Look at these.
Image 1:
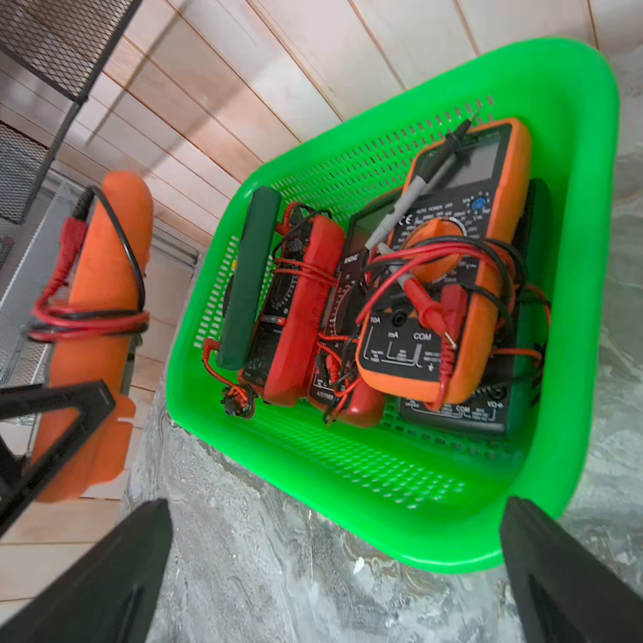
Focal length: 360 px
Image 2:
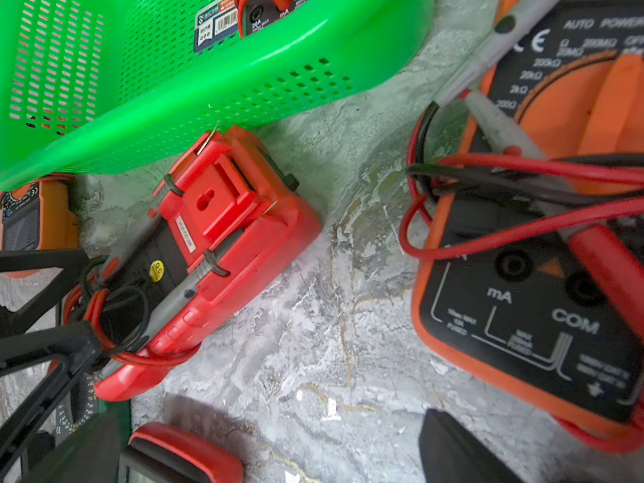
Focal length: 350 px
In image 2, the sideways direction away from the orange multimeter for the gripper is right.
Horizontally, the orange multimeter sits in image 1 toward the right.
